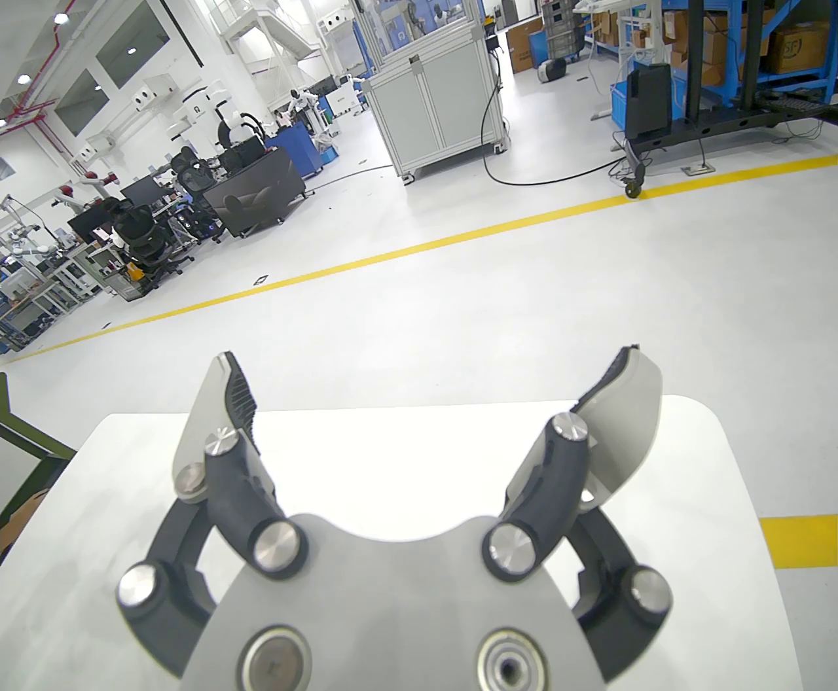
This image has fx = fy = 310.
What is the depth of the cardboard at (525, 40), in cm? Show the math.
Real span ~ 54.2 cm
Edge pixels: (523, 23), (530, 67)
Span in the image = sqrt((530 - 523)**2 + (67 - 23)**2) = 45 px
Depth = focal length * real span / span in the image = 310 * 54.2 / 45 = 373.4 cm
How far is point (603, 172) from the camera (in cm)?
170.7
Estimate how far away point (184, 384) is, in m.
1.801
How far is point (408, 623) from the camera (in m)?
0.045
